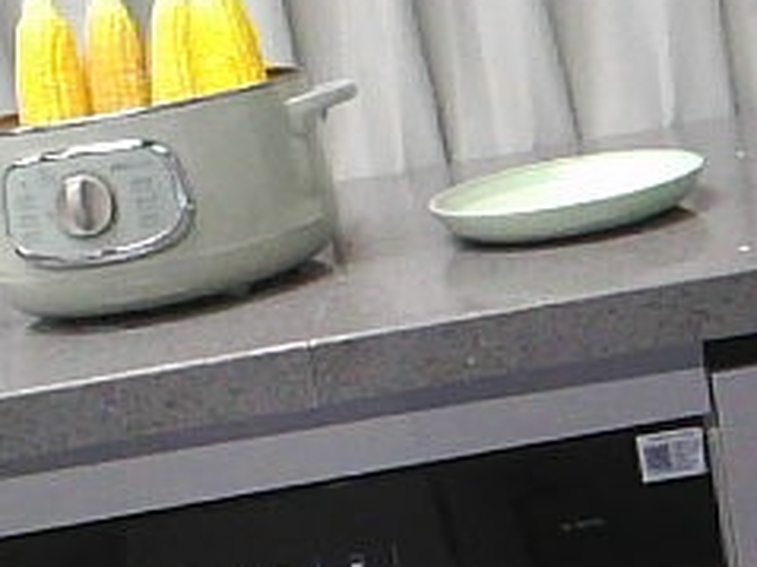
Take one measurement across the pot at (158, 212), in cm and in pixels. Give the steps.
True size ~ 12.3 cm
Edges: (140, 109), (174, 299)
Size in pixels = sqrt((174 - 140)**2 + (299 - 109)**2) = 193 px
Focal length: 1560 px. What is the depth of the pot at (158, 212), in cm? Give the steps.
Depth = focal length * true size / size in pixels = 1560 * 12.3 / 193 = 99.4 cm
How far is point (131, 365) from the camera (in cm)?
92.2
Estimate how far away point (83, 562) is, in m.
0.948
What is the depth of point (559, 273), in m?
0.968
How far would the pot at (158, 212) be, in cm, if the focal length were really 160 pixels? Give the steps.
Depth = focal length * true size / size in pixels = 160 * 12.3 / 193 = 10.2 cm
